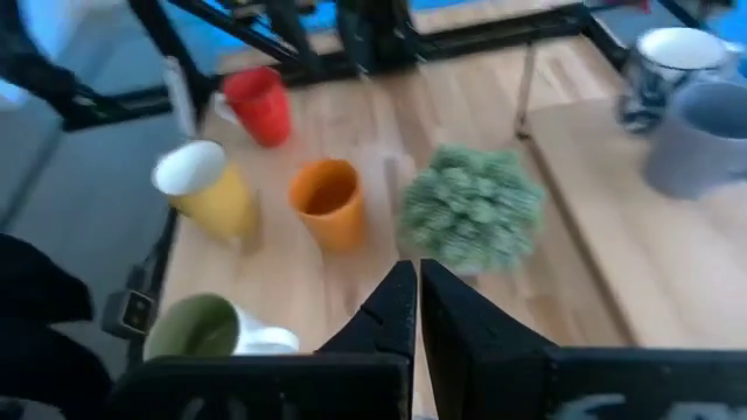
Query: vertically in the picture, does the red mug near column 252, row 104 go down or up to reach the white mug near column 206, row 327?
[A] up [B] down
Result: B
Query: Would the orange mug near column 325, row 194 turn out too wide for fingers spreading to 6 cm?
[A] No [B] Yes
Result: B
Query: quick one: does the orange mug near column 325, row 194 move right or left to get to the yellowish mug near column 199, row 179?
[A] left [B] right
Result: A
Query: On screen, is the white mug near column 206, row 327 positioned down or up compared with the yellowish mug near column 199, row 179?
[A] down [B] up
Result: A
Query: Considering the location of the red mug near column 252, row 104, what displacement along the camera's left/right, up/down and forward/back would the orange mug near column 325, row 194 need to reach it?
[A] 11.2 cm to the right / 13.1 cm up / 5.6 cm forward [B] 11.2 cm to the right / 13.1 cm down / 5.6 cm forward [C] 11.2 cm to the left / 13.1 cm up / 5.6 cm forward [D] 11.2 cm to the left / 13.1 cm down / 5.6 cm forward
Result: C
